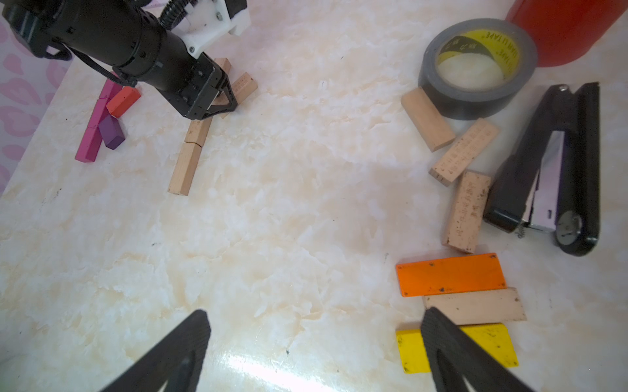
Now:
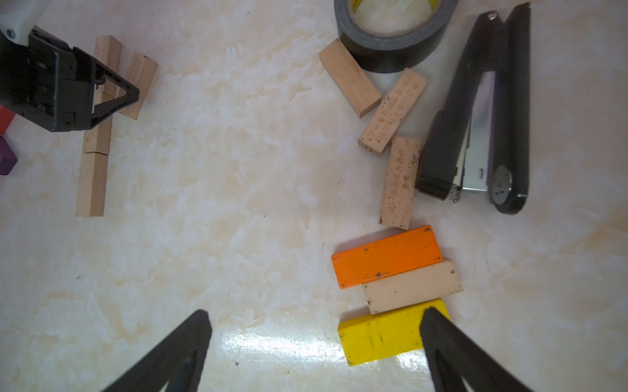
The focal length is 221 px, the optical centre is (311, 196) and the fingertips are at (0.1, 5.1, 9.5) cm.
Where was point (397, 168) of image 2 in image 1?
[467, 198]
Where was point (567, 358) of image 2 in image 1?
out of view
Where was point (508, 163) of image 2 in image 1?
[577, 209]
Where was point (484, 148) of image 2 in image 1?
[553, 193]
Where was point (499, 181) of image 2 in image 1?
[567, 225]
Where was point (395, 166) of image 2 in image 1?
[465, 196]
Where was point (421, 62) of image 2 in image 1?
[493, 115]
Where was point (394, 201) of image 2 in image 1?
[462, 226]
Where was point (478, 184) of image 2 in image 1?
[547, 223]
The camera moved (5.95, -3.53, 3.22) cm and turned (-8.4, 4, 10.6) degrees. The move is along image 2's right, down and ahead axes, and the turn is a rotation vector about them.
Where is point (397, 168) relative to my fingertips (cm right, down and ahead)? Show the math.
Match in image 1: (467, 198)
Lens distortion: small
Without the rotation = (467, 198) rotated by (8.4, -4, -10.6) degrees = (442, 139)
Parallax in x = 442 − 397 = 45 px
Pixels from centre = 442 − 311 = 131 px
Depth = (focal length × move right − pixels from centre × move ahead) ÷ parallax = (221 × 5.95 − 131 × 3.22) ÷ 45 = (1314.95 − 421.82) ÷ 45 = 893.13 ÷ 45 = 19.8 cm
Right of the camera ≈ 7.7 cm
Down from the camera ≈ -2.3 cm
From the fingertips = (right, down, depth) − fingertips = (7.7, -2.3, 19.8) − (0.1, 5.1, 9.5) = (7.6, -7.4, 10.3) cm
Is that point where the fingertips would close? no
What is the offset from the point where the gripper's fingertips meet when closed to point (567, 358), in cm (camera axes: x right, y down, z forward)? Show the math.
Match in image 1: out of view, so can't triangulate
Depth by eye ≈ 16.7 cm
Right of the camera ≈ 19.5 cm
Down from the camera ≈ 11.5 cm
From the fingertips = (right, down, depth) − fingertips = (19.5, 11.5, 16.7) − (0.1, 5.1, 9.5) = (19.4, 6.4, 7.2) cm
Is that point where the fingertips would close? no
